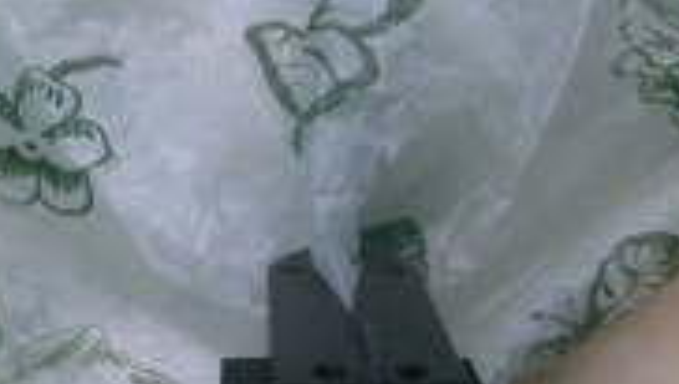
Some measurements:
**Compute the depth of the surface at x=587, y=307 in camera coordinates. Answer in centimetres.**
Looks like 10.8 cm.

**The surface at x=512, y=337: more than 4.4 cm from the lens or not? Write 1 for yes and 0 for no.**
1

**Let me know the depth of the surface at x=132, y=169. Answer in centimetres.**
About 12.5 cm.

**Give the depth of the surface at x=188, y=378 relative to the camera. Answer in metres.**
0.111 m.

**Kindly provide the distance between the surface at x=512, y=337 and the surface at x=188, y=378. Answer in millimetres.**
roughly 45 mm

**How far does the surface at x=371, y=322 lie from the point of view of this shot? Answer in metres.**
I'd say 0.092 m.

